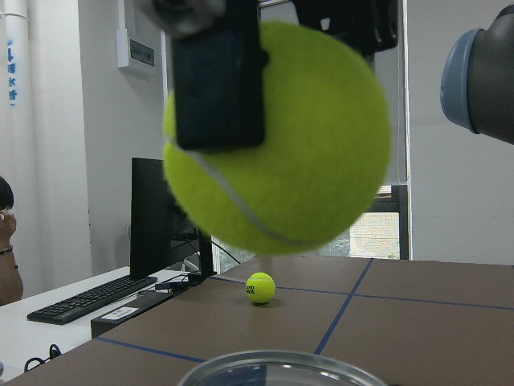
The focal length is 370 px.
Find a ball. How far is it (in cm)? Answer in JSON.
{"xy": [261, 285], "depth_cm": 83.7}
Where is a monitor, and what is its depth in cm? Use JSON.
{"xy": [165, 237], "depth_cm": 109.0}
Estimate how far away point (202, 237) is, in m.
1.193
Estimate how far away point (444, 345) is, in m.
0.614
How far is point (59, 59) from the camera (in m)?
2.219
